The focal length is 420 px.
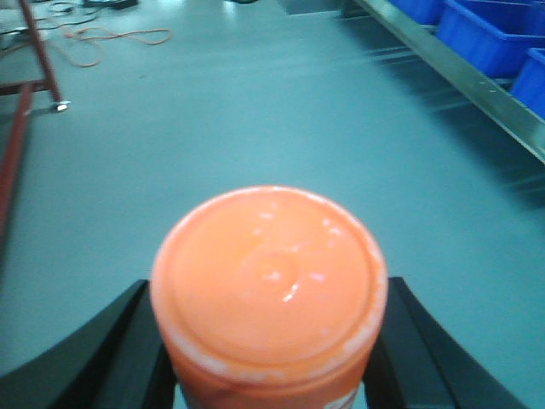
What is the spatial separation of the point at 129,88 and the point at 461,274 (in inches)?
68.75

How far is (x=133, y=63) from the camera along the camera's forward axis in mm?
2376

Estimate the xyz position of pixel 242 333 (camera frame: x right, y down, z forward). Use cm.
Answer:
(-0.4, 2.9, 8.4)

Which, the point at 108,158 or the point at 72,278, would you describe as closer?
the point at 72,278

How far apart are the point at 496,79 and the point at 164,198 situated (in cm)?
120.6

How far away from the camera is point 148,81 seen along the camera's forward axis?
2.226 m

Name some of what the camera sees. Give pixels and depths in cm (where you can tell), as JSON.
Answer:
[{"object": "round orange-topped container", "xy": [268, 256], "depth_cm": 9.4}, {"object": "orange cable", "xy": [122, 35]}]

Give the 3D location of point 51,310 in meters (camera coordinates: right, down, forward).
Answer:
(-0.617, 0.361, 1.253)

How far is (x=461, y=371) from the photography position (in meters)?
0.078

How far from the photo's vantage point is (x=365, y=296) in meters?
0.089

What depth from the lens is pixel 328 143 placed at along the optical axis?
1.828 m

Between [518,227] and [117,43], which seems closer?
[518,227]

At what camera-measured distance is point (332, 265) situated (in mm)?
94

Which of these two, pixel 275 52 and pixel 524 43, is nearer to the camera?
pixel 524 43

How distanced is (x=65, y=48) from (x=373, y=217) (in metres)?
2.071

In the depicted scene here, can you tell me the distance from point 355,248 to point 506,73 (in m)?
1.524

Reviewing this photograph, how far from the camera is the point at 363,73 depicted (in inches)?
88.90

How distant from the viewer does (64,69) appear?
232.3cm
